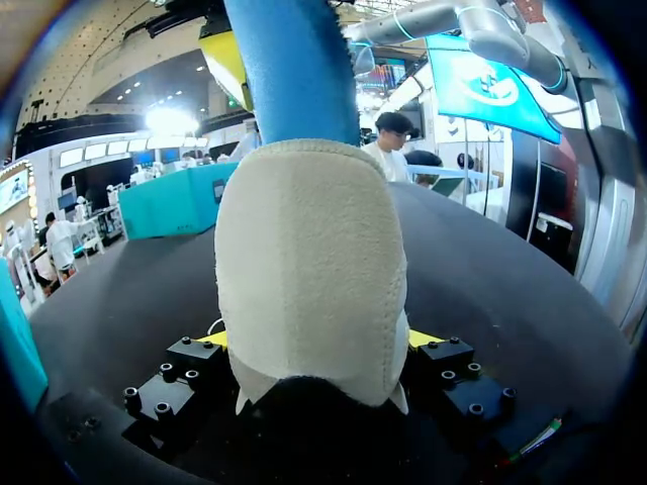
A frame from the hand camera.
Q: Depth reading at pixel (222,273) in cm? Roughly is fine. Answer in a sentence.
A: In this image, the depth of pixel (222,273) is roughly 6 cm.
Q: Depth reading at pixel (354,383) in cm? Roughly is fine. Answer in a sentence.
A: In this image, the depth of pixel (354,383) is roughly 5 cm.
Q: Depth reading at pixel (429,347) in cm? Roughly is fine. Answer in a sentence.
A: In this image, the depth of pixel (429,347) is roughly 7 cm.
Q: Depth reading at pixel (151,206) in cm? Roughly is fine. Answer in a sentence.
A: In this image, the depth of pixel (151,206) is roughly 37 cm.
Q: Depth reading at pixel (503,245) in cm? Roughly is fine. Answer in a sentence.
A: In this image, the depth of pixel (503,245) is roughly 26 cm.
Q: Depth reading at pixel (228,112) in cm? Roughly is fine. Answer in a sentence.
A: In this image, the depth of pixel (228,112) is roughly 472 cm.
